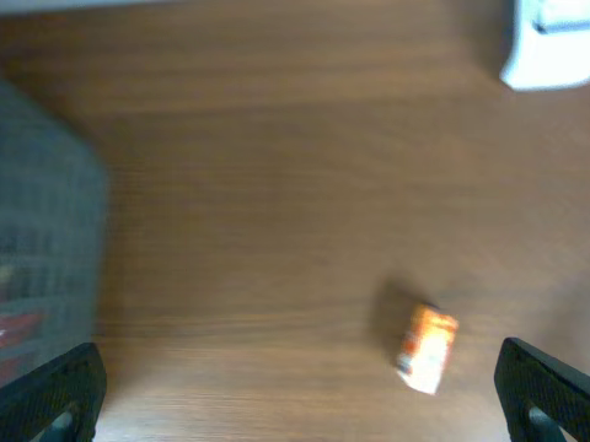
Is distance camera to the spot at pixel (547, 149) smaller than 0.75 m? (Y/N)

Y

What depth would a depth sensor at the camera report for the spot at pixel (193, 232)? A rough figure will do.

0.47 m

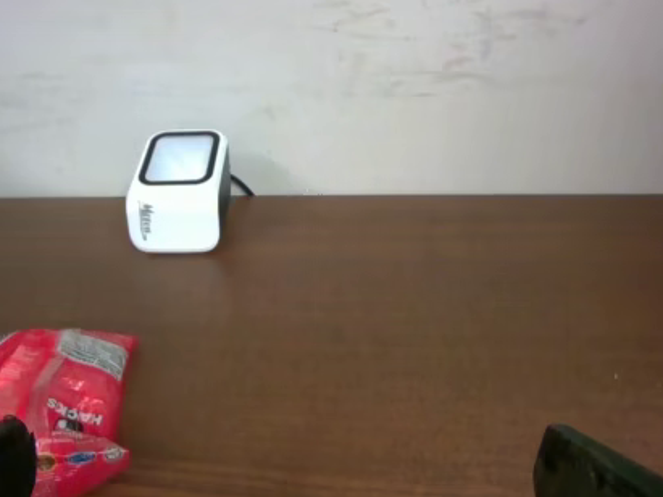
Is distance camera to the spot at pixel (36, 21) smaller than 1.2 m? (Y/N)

Y

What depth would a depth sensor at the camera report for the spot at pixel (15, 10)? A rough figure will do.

0.54 m

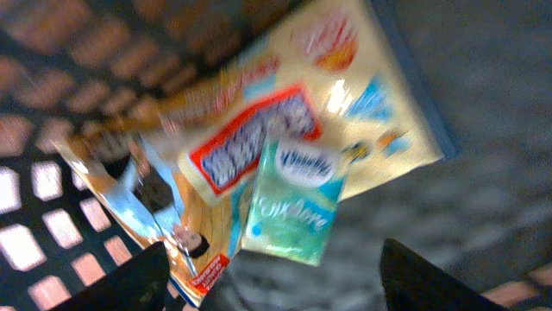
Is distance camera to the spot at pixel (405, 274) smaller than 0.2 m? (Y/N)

Y

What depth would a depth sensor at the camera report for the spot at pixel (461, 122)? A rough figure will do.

0.19 m

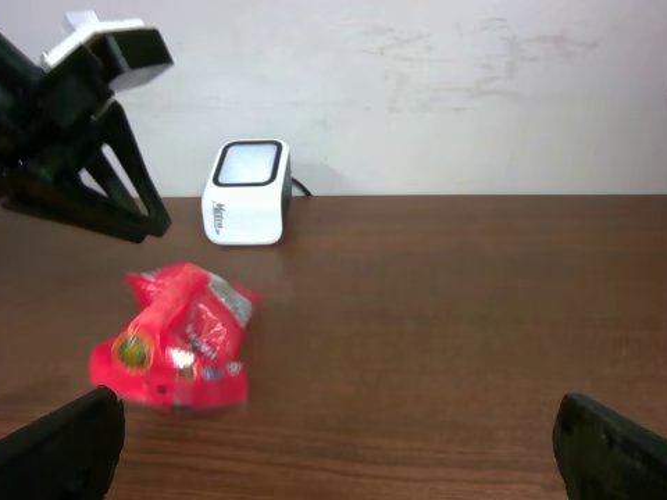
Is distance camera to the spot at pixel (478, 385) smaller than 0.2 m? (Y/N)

N

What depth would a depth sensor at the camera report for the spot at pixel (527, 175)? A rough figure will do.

0.60 m

